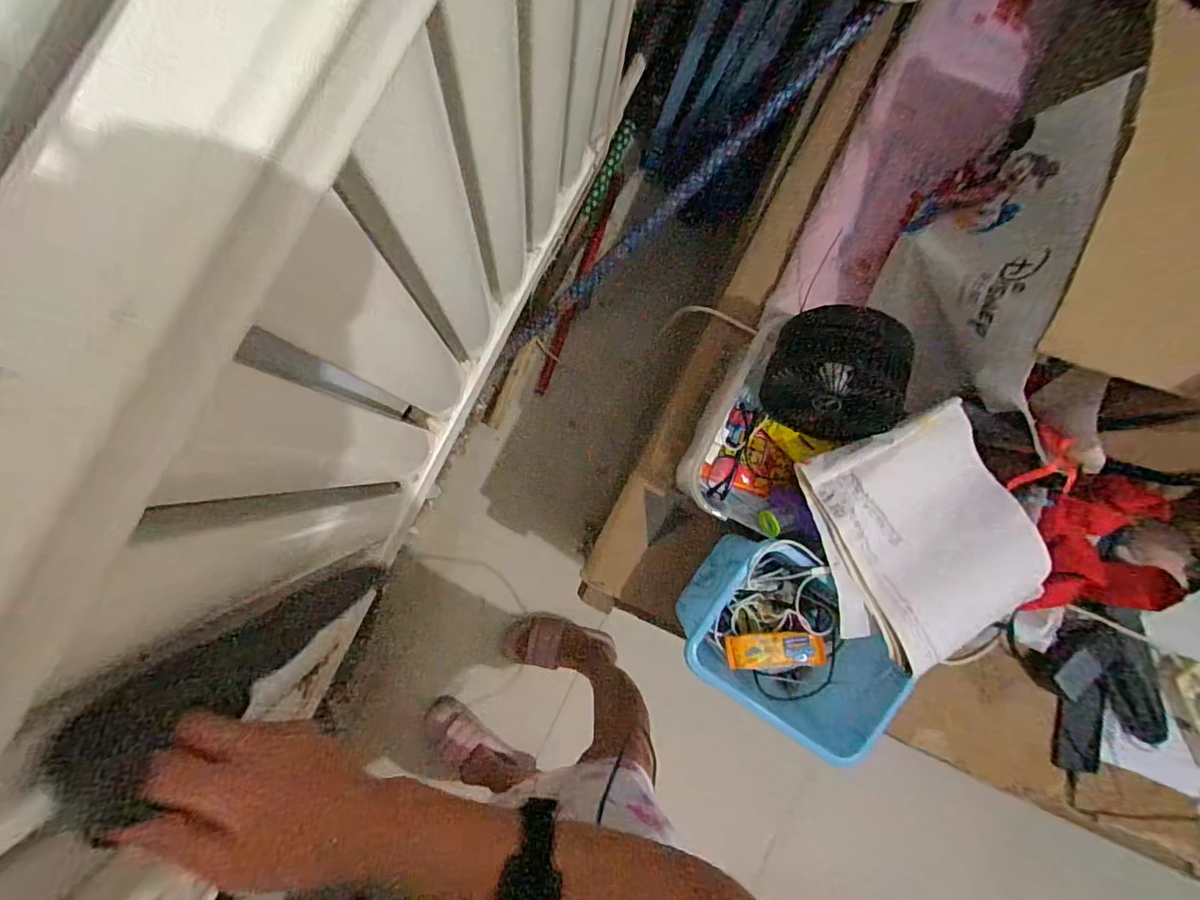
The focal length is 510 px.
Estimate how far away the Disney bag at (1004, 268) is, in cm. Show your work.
Opposite edges: (1141, 69), (1024, 421)
Actual span: about 43.8 cm
Apparent span = sqrt((1141 - 1024)^2 + (421 - 69)^2) = 371 px
Depth = focal length * actual span / apparent span = 510 * 43.8 / 371 = 60.2 cm
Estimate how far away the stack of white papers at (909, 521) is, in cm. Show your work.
Opposite edges: (840, 448), (962, 649)
Actual span: about 28.4 cm
Apparent span = sqrt((962 - 840)^2 + (649 - 448)^2) = 235 px
Depth = focal length * actual span / apparent span = 510 * 28.4 / 235 = 61.6 cm
